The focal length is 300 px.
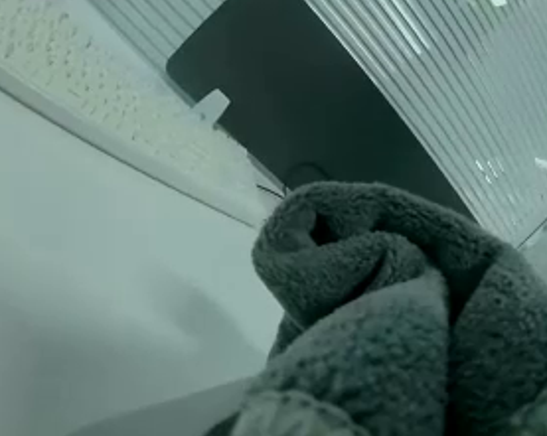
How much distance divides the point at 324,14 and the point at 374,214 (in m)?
0.513

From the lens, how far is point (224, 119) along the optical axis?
50.8 centimetres

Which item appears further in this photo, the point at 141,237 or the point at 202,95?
the point at 202,95

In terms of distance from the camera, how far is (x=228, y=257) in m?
0.285

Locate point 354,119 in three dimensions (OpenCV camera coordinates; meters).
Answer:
(0.133, -0.173, 0.489)

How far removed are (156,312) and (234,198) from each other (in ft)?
0.574

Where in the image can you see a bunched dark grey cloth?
[417,346]

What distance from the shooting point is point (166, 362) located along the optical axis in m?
0.162

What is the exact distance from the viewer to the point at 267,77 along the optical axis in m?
0.473

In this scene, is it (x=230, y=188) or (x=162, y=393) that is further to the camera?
(x=230, y=188)

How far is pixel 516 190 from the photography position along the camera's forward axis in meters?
0.573

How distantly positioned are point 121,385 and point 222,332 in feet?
0.274

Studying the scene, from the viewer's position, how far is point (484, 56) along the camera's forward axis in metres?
0.458

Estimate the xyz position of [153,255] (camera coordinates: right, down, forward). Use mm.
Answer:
(-86, 26, 218)

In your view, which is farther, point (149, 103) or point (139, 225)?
point (149, 103)

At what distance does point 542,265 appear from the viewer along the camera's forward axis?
65.1 cm

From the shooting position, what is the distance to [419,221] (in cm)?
8.9

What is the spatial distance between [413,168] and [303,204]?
19.27 inches
